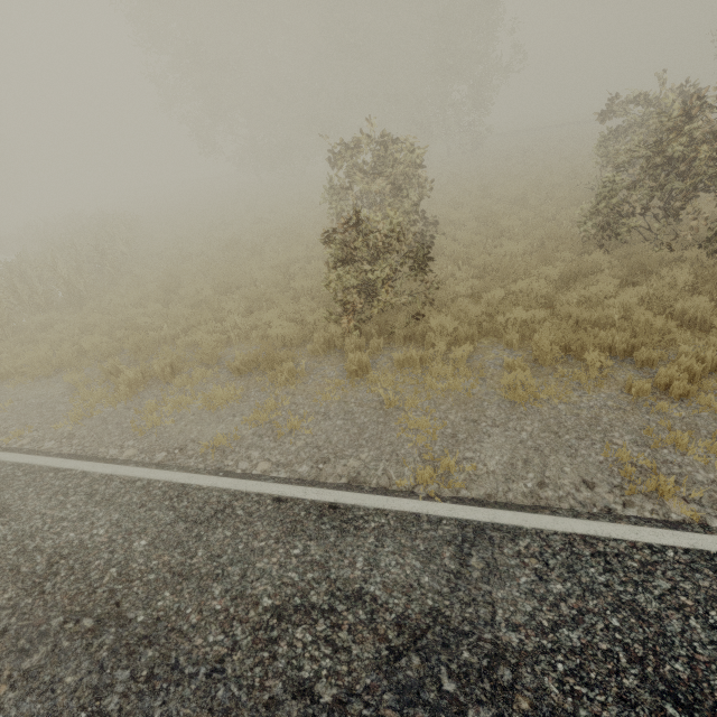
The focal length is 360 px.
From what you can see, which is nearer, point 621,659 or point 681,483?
point 621,659

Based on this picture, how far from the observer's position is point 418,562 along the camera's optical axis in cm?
337

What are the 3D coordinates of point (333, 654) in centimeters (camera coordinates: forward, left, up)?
(284, 20, -235)

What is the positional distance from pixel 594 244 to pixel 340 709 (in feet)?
34.5

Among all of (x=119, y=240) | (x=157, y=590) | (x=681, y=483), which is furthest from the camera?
(x=119, y=240)

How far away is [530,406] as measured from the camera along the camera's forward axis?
512cm

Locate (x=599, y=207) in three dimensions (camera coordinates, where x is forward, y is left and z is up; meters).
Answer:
(8.67, -5.84, 3.64)

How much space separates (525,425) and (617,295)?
4.50 metres

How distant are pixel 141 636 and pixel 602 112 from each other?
16.4m

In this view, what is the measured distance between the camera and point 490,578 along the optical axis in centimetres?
316

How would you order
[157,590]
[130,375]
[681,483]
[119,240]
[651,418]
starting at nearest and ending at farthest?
[157,590], [681,483], [651,418], [130,375], [119,240]

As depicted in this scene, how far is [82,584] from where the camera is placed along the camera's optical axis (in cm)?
366

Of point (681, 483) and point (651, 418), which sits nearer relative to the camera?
point (681, 483)

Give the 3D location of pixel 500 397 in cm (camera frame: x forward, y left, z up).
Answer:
(537, -212, -58)

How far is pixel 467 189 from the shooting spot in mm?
18109

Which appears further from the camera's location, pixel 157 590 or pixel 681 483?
pixel 681 483

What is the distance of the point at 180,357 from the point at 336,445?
432cm

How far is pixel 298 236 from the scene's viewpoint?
14906 mm

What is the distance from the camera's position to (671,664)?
8.23ft

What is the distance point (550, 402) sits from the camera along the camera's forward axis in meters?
5.11

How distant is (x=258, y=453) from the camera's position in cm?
516

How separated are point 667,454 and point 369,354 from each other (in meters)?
4.51
